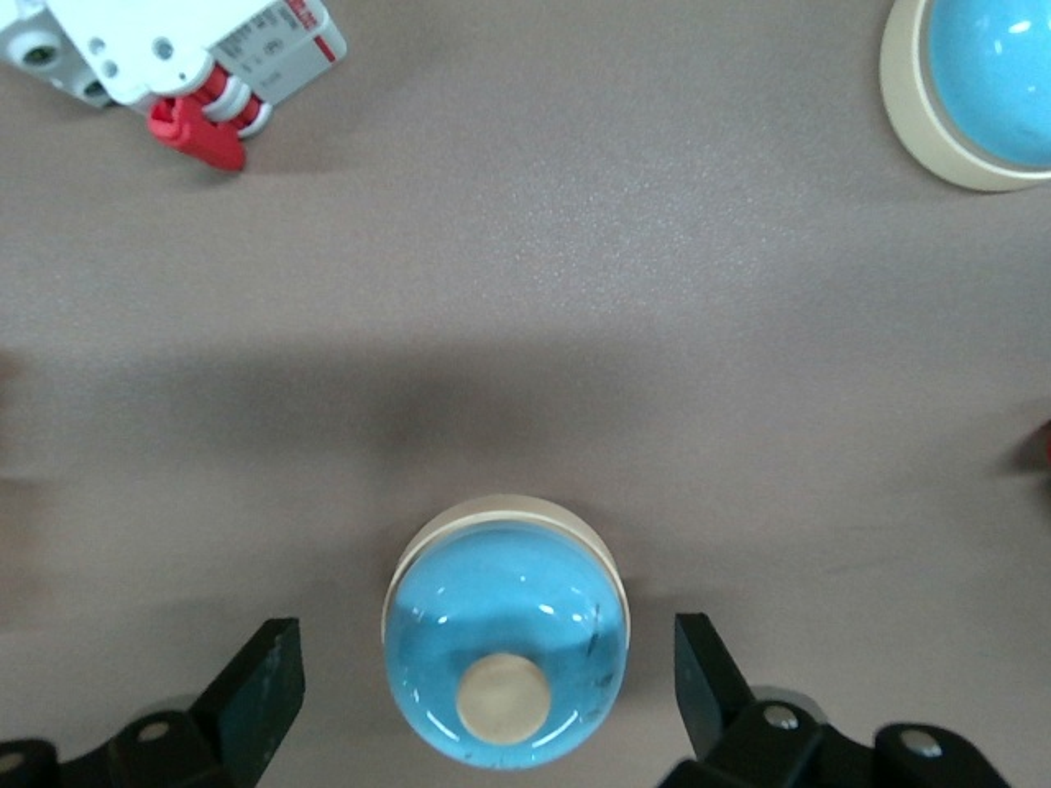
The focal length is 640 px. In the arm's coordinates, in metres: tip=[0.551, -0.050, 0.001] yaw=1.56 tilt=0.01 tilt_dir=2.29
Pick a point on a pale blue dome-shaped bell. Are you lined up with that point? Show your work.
Pale blue dome-shaped bell: pixel (504, 611)
Where the gripper would land: (487, 627)
Gap right in the image ~ 0.006 m
Gap up in the image ~ 0.016 m
Image right, in the arm's axes = (cos(yaw), sin(yaw)) = (cos(1.56), sin(1.56)) = (0.011, 1.000)
Image up, in the arm's axes = (-sin(yaw), cos(yaw)) = (-1.000, 0.011)
Move = gap right * image right + gap up * image up = 0.006 * (0.011, 1.000) + 0.016 * (-1.000, 0.011) = (-0.016, 0.006) m
Target = tip + move = (0.551, -0.050) + (-0.016, 0.006) = (0.535, -0.044) m
Length of the move = sqrt((-0.016)**2 + 0.006**2) = 0.017 m
Lined up (within 0.02 m)? 0.017 < 0.02, so yes
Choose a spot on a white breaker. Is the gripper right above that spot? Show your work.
White breaker: pixel (206, 66)
Where the gripper would land: (487, 627)
Gap right in the image ~ -0.050 m
Gap up in the image ~ 0.129 m
Image right, in the arm's axes = (cos(yaw), sin(yaw)) = (cos(1.56), sin(1.56)) = (0.011, 1.000)
Image up, in the arm's axes = (-sin(yaw), cos(yaw)) = (-1.000, 0.011)
Move = gap right * image right + gap up * image up = -0.050 * (0.011, 1.000) + 0.129 * (-1.000, 0.011) = (-0.130, -0.049) m
Target = tip + move = (0.551, -0.050) + (-0.130, -0.049) = (0.421, -0.099) m
Length of the move = sqrt((-0.130)**2 + (-0.049)**2) = 0.139 m
Lined up (within 0.02 m)? 0.139 >= 0.02, so no
